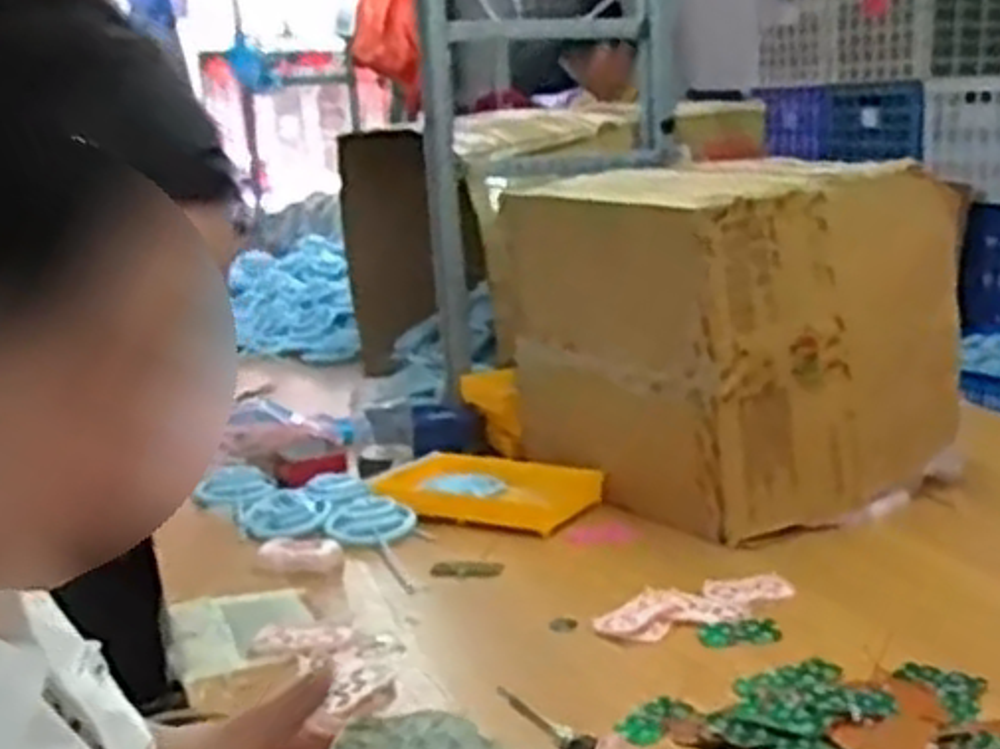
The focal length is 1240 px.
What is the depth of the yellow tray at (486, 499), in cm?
146.1
